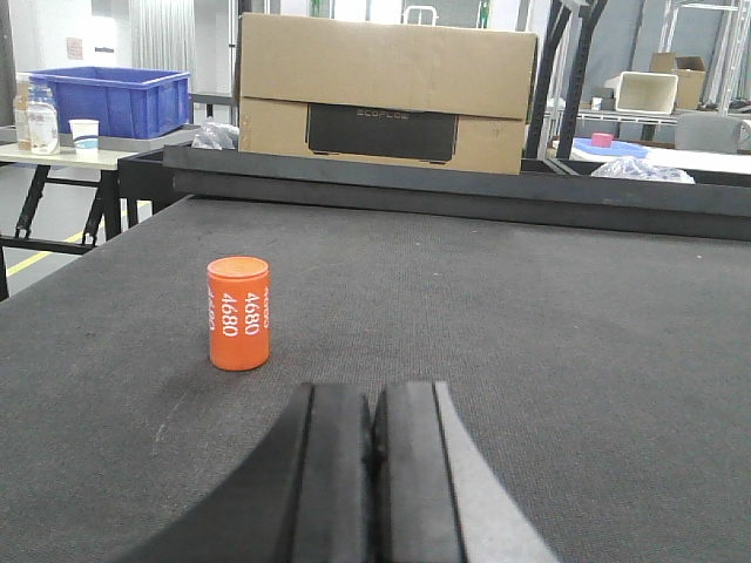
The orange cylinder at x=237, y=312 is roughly 4.3cm across.
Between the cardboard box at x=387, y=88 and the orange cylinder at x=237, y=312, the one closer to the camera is the orange cylinder.
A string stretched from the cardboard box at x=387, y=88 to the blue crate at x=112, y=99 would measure 84.7cm.
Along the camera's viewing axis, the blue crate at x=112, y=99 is 142.2cm out.
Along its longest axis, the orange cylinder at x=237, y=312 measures 8.5cm.
